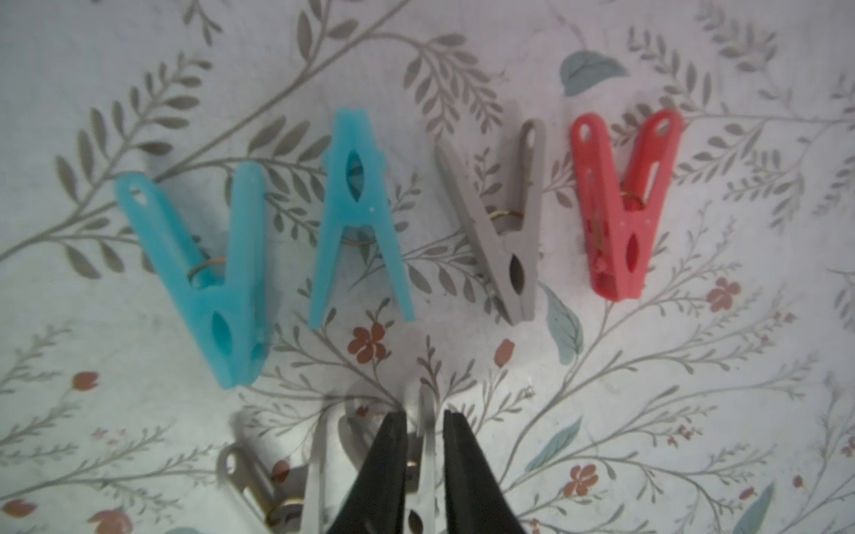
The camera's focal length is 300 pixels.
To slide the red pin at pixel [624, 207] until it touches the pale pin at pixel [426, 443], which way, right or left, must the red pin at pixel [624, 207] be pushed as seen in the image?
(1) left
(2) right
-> (1) left
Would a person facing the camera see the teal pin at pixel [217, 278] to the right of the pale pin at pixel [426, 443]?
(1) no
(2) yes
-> (2) yes
